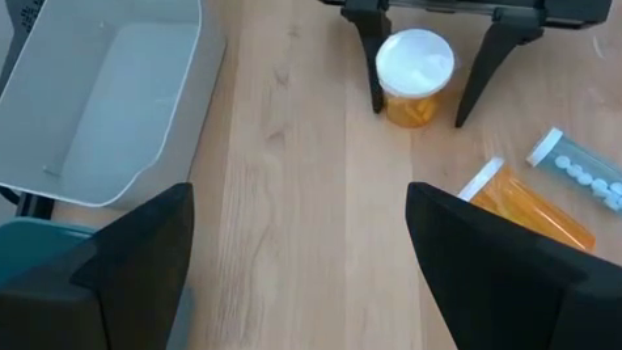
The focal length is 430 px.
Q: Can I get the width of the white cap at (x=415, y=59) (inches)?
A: Around 1.8 in, I'd say.
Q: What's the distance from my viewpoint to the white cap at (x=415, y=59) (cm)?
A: Maybe 25.7 cm.
